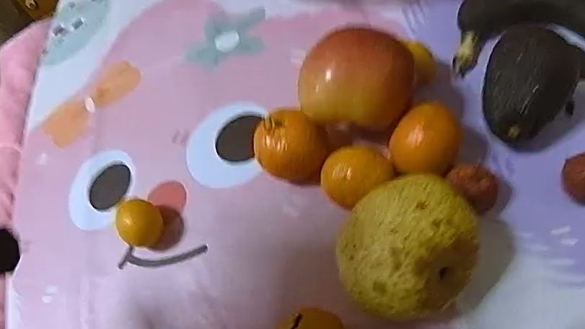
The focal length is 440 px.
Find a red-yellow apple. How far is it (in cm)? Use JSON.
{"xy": [357, 77], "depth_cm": 21.6}
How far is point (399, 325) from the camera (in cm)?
22.8
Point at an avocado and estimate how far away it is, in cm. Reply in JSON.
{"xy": [534, 68], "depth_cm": 21.5}
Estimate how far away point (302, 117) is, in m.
0.249
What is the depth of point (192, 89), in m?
0.326
